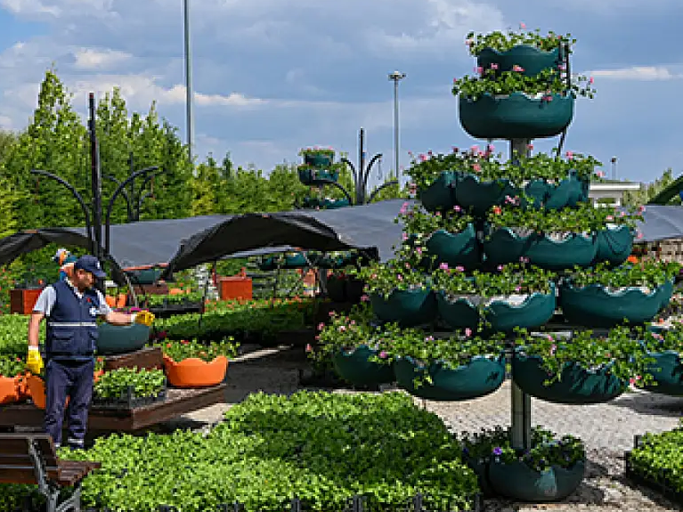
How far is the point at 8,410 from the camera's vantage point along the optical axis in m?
8.69

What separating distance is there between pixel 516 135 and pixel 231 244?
7.02 meters

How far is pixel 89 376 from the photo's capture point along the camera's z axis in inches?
316

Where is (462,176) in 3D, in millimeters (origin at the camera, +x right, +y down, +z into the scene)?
(875, -573, 6956)

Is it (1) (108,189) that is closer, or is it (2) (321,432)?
(2) (321,432)

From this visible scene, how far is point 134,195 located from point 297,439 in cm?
1614

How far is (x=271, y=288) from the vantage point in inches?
1000

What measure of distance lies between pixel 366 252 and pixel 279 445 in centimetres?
477

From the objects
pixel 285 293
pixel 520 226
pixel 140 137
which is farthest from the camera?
pixel 140 137

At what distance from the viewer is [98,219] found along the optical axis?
9881mm

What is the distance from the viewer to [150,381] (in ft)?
28.2

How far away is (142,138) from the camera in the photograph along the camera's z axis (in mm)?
31732

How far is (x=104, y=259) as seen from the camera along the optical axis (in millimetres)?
10461

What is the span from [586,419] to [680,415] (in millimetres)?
1116

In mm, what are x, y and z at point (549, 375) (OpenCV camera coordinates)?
(1306, 748, 6055)

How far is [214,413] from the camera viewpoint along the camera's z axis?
36.4 feet

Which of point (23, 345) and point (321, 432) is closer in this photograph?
point (321, 432)

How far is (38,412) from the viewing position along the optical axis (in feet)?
28.3

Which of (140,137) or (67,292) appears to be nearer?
(67,292)

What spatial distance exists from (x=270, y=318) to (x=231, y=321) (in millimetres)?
721

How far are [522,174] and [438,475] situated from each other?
2216mm

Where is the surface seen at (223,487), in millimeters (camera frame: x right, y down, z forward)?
(-807, 1590, 6609)

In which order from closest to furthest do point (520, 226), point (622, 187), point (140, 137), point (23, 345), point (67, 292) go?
1. point (520, 226)
2. point (67, 292)
3. point (23, 345)
4. point (140, 137)
5. point (622, 187)
